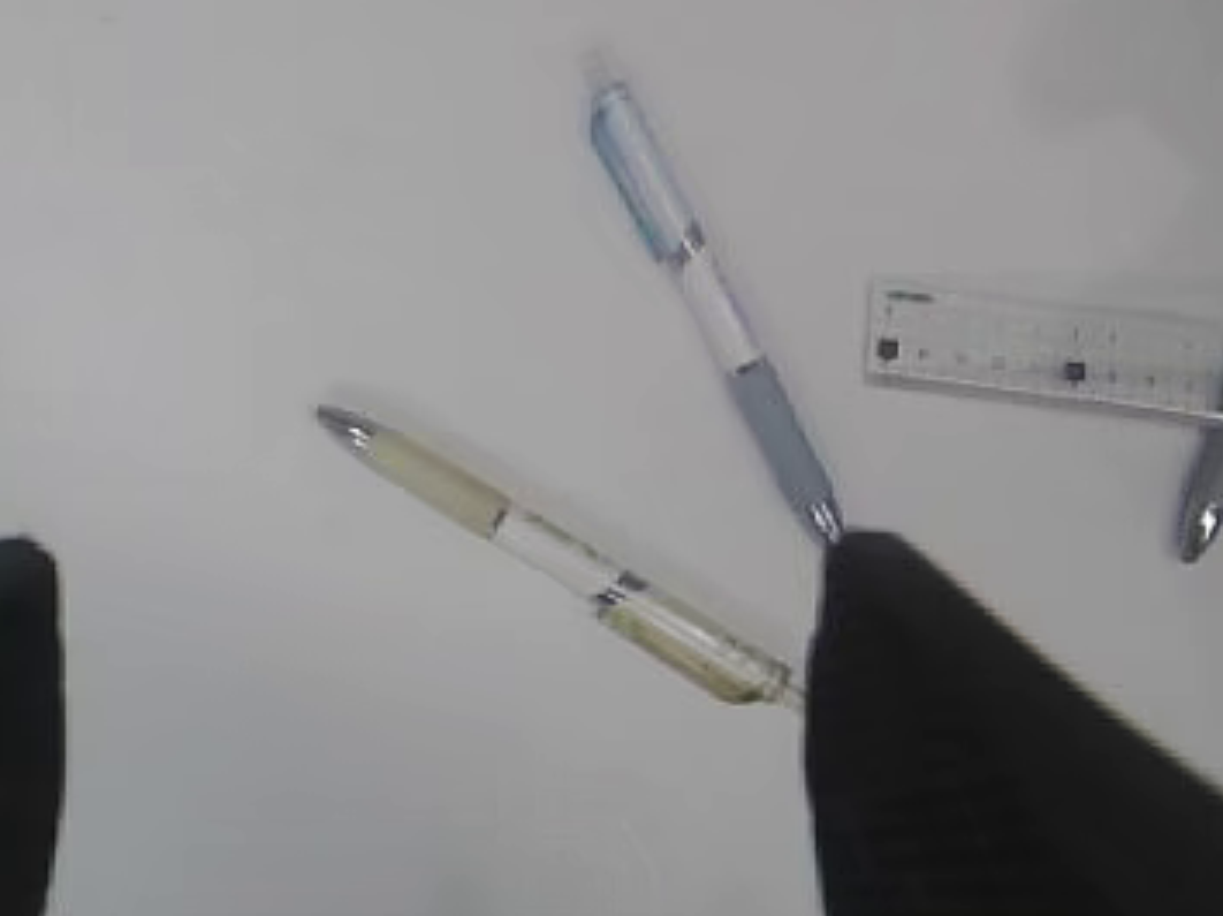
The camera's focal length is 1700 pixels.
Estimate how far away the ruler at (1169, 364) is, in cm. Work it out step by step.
True size ≈ 2.8 cm
Opposite edges: (1163, 416), (1176, 316)
Size in the image = √((1176 − 1163)² + (416 − 316)²) = 101 px
Distance = focal length × true size / size in the image = 1700 × 2.8 / 101 = 47.1 cm
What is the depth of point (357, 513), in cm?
44.9
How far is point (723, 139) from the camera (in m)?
0.474
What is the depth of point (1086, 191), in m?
0.480
